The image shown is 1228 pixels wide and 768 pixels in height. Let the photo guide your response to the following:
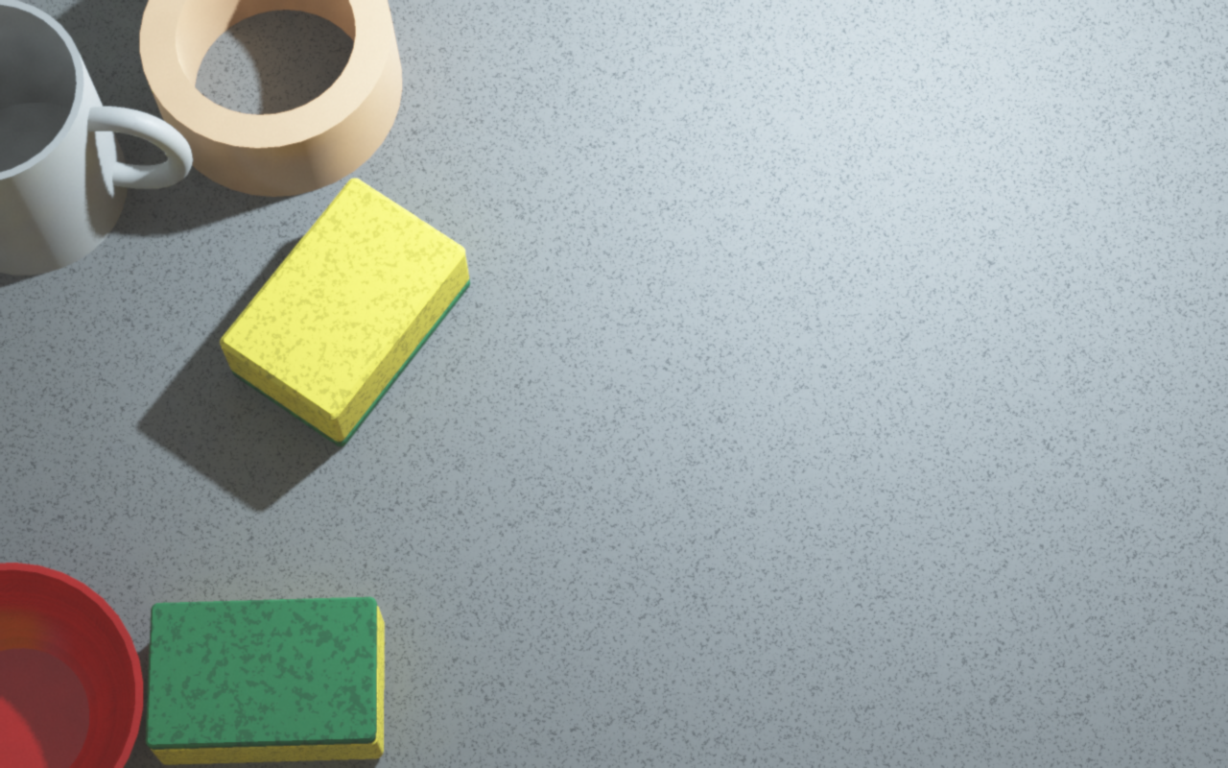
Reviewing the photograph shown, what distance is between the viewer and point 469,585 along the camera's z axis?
41.70 inches

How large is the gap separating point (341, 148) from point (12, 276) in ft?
0.49

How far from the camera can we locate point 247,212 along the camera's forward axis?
112.0 centimetres

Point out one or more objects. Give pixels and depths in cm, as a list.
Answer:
- mug [81,159]: 105.6 cm

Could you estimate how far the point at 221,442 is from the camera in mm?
1083

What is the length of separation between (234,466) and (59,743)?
0.13 m

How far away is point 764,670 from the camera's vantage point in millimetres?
1045

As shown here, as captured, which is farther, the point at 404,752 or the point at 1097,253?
the point at 1097,253

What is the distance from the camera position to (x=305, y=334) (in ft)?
3.48

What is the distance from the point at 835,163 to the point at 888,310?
7.1cm

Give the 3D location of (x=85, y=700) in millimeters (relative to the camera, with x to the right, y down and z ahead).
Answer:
(-211, 126, 1041)

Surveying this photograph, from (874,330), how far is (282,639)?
27.9cm

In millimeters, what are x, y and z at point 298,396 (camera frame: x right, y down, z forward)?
(-127, 5, 1052)

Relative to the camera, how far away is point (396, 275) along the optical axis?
1069 millimetres

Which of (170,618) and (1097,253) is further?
(1097,253)

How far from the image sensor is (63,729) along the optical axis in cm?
103.7

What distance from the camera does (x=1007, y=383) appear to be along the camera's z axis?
3.563 ft
